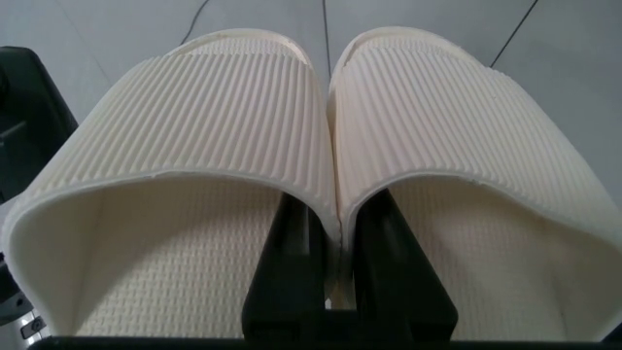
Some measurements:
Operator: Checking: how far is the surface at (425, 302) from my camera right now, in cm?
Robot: 7 cm
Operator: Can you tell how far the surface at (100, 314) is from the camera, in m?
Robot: 0.11 m
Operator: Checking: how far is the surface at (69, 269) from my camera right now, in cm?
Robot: 11 cm
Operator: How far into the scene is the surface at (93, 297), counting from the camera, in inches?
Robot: 4 in
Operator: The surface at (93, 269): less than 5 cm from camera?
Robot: no
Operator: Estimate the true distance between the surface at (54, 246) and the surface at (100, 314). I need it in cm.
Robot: 3 cm
